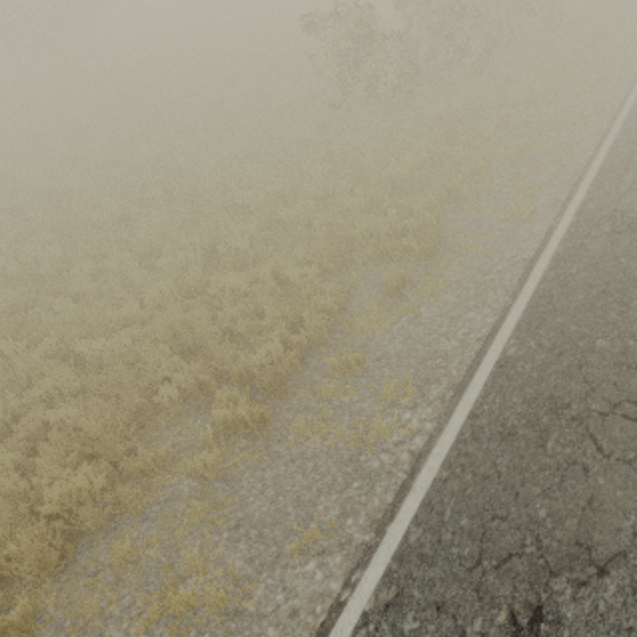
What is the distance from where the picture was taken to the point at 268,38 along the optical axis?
32.8m

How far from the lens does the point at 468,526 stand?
17.9 ft

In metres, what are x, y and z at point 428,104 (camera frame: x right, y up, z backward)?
(3.05, 5.62, -17.68)

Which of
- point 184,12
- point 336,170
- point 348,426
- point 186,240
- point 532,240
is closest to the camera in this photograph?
point 348,426

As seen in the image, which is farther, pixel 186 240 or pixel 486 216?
pixel 186 240

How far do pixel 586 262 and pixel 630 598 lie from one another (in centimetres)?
557

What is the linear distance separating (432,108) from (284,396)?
11.1 m

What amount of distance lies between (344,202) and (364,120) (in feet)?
18.9

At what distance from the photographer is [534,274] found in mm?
9049

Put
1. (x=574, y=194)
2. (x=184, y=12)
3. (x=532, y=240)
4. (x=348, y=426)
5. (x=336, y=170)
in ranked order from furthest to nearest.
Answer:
1. (x=184, y=12)
2. (x=336, y=170)
3. (x=574, y=194)
4. (x=532, y=240)
5. (x=348, y=426)

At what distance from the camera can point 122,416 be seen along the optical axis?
27.5ft

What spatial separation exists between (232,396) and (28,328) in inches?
178

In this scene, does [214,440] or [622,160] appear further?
[622,160]

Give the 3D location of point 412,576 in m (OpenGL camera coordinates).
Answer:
(0.81, -2.21, -5.19)

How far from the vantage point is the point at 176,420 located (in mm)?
8297

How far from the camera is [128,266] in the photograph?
40.3ft

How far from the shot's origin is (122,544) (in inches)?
259

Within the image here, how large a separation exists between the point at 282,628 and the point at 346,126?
47.0ft

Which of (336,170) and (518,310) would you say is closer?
(518,310)

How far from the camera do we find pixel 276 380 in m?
7.89

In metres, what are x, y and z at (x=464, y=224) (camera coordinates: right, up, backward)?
(2.62, 1.61, -11.31)

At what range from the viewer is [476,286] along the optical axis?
371 inches
